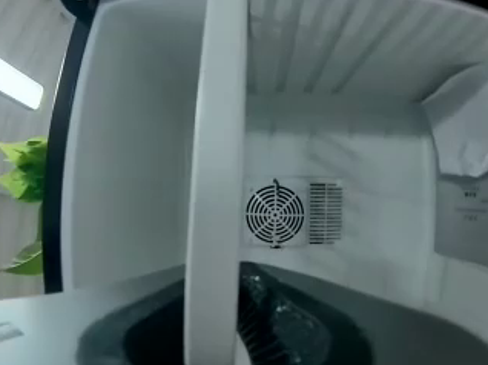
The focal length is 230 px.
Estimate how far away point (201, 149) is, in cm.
7.0
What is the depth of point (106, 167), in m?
0.169
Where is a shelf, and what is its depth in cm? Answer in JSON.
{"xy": [214, 146], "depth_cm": 7.0}
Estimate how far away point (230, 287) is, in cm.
6.4
